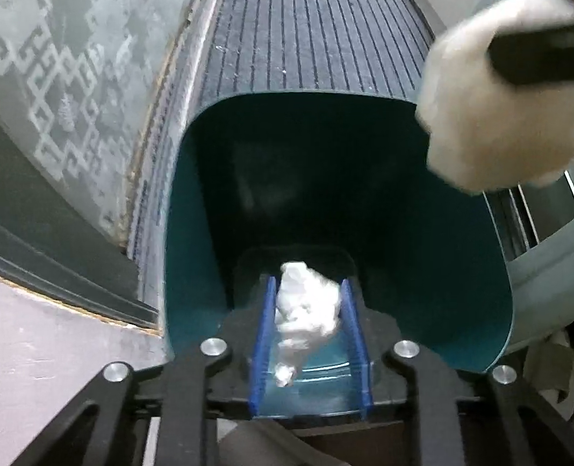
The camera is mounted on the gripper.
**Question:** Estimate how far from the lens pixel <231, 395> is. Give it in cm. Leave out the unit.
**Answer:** 7.0

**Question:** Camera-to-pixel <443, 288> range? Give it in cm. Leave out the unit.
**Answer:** 27.4

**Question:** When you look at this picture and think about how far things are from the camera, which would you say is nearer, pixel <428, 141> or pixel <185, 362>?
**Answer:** pixel <185, 362>

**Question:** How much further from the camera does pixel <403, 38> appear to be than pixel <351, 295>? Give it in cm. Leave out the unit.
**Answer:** 61.5

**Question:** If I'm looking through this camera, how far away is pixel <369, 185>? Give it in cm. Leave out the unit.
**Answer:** 35.1

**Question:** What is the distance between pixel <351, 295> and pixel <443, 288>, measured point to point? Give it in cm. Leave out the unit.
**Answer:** 20.4

